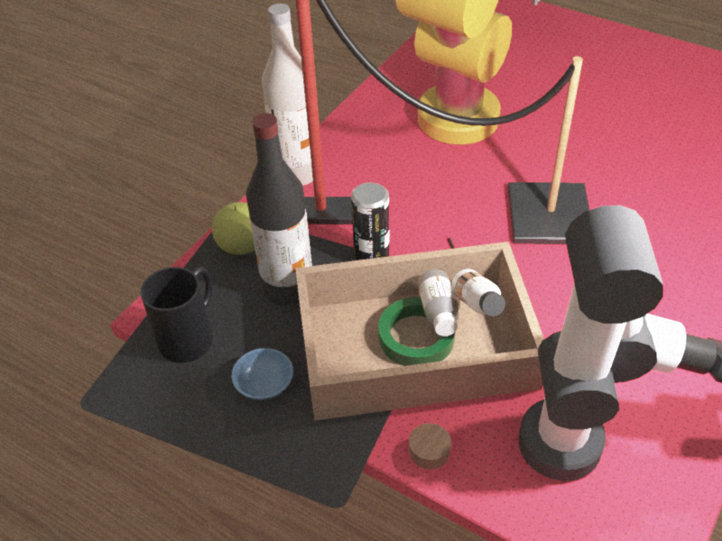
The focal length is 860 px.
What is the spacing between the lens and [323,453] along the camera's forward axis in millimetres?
1067

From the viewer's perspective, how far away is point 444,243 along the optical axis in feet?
4.294

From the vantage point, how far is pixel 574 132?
1.482 meters

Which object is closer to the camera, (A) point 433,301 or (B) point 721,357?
(B) point 721,357

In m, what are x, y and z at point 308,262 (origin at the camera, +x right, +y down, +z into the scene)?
(-0.074, -0.011, 1.203)

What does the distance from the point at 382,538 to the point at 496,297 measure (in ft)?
3.117

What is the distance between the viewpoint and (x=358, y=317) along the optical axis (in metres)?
1.210

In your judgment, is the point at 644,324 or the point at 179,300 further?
the point at 179,300

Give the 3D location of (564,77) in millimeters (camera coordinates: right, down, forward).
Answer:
(273, -259, 1150)

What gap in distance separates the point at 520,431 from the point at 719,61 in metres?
0.942

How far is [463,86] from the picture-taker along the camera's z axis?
1.411m

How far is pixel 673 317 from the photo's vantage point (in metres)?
1.197

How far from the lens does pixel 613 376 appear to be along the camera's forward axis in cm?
95.3

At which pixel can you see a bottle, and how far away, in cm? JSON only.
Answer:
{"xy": [439, 301], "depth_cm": 113.0}

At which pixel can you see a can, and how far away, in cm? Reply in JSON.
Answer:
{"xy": [370, 221], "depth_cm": 119.5}

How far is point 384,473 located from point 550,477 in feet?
0.656

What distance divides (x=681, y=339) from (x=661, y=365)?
36 millimetres

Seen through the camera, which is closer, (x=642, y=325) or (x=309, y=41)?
(x=642, y=325)

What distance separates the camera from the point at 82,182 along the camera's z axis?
8.748 feet
